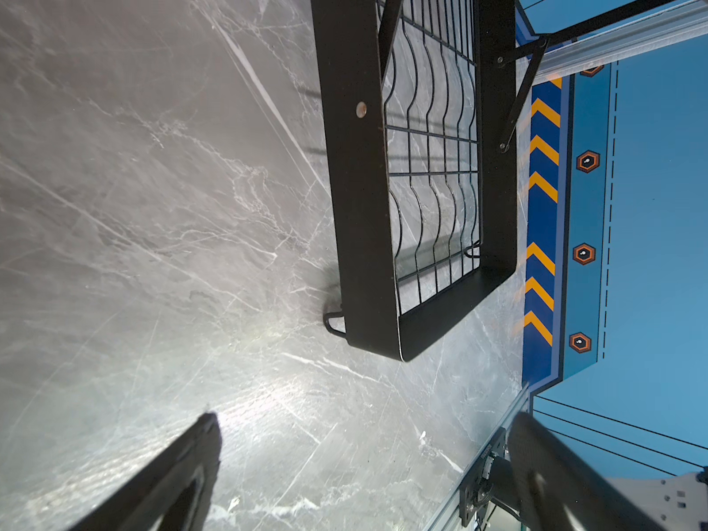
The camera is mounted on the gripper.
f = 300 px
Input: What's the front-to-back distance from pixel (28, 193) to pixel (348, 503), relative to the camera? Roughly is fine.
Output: 15 cm
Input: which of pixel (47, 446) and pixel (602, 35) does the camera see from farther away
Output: pixel (602, 35)
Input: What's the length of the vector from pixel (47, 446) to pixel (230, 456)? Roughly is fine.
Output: 9 cm
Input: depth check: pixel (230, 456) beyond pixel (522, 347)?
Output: nope
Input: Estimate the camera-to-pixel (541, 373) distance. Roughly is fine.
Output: 74 cm
